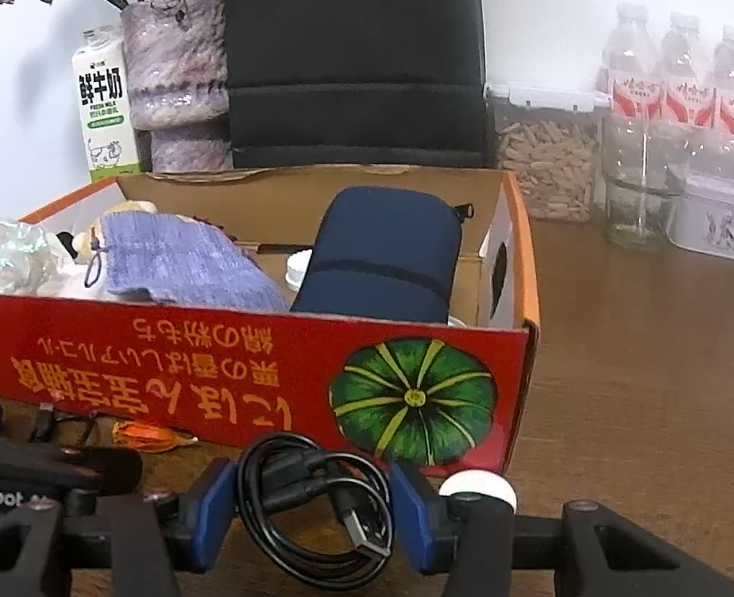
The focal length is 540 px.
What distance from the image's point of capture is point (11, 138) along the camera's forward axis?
76.0 cm

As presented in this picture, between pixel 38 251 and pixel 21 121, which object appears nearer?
pixel 38 251

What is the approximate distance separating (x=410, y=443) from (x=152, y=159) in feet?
1.892

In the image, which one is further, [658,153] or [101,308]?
[658,153]

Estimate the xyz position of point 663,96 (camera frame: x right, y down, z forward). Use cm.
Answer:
(30.8, -21.2, 46.4)

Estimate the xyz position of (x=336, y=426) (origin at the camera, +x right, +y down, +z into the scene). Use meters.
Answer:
(-0.011, 0.049, 0.201)

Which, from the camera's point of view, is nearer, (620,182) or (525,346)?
(525,346)

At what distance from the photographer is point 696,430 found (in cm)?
22.3

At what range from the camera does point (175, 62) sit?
20.04 inches

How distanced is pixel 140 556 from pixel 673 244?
0.511 metres

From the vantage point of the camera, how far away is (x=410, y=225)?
266 mm

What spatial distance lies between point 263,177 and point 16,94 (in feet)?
2.114

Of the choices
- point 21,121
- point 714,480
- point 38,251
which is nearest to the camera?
point 714,480

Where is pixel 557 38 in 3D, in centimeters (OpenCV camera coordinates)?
(21.5, -28.9, 51.8)

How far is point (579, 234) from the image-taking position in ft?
1.528

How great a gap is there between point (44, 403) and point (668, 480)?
0.992 feet

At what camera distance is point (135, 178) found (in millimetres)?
430

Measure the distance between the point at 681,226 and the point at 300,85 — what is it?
391 mm

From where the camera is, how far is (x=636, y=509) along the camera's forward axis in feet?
0.604

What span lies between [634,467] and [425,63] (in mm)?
389

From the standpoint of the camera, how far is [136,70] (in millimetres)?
520

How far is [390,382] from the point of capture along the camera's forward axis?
7.30 inches

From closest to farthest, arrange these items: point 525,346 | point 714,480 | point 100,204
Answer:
point 525,346
point 714,480
point 100,204
